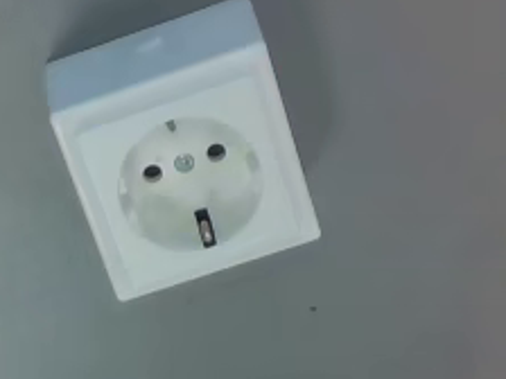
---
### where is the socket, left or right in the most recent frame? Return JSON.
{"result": "left"}

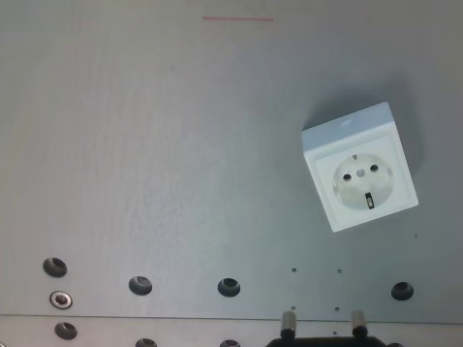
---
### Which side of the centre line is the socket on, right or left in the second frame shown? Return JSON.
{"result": "right"}

